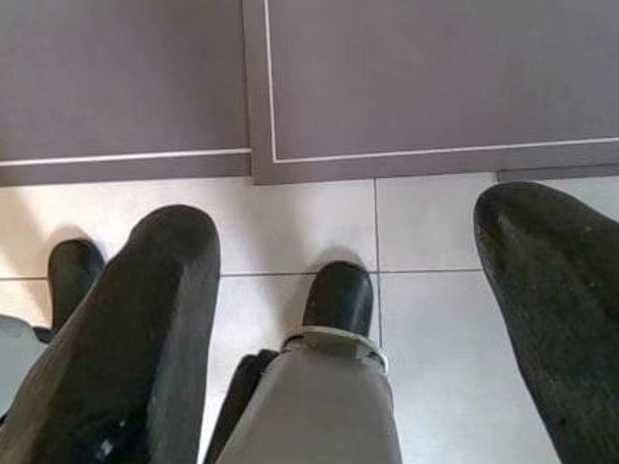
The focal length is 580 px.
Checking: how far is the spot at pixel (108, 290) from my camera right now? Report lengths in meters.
Approximately 0.070 m
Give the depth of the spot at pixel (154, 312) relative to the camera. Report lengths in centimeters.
Approximately 6.6 cm
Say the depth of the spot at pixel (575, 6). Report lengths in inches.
Approximately 22.1 in
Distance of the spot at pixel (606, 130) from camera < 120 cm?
Yes
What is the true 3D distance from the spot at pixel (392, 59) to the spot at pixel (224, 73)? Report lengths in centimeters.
Approximately 17.7 cm
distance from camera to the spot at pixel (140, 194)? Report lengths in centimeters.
Approximately 62.9 cm
